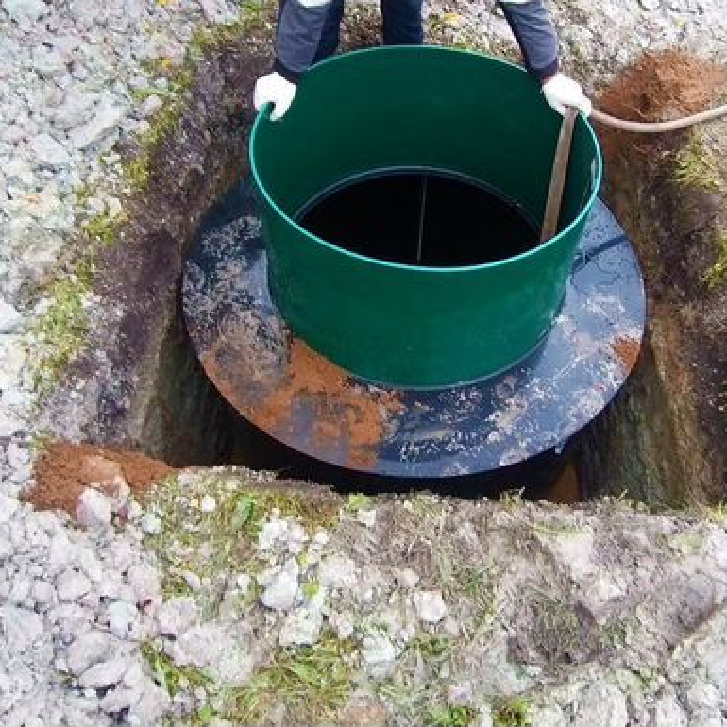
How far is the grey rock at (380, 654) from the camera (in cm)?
192.4
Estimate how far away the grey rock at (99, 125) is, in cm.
270.1
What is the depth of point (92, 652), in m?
1.82
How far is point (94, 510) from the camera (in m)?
2.01
